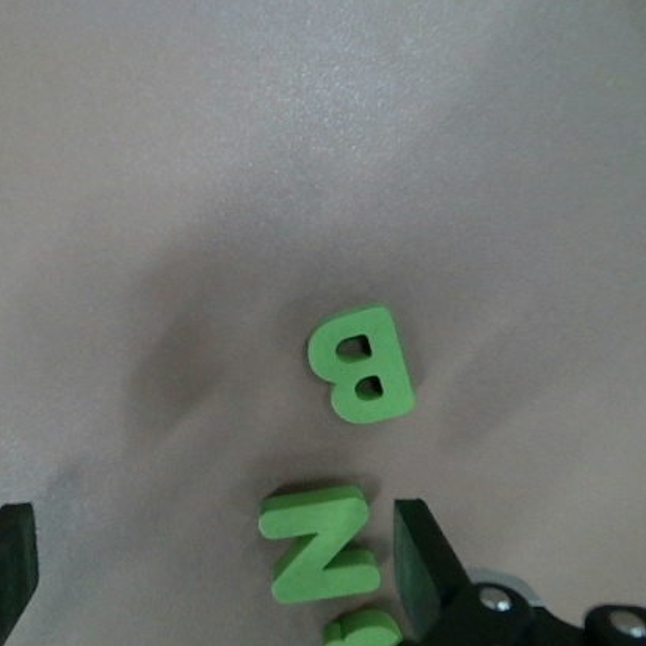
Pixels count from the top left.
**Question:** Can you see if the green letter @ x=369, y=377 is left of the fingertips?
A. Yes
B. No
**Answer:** B. No

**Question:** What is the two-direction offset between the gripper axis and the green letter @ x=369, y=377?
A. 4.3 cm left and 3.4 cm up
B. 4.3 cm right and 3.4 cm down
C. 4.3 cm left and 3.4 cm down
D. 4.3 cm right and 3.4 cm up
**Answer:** D. 4.3 cm right and 3.4 cm up

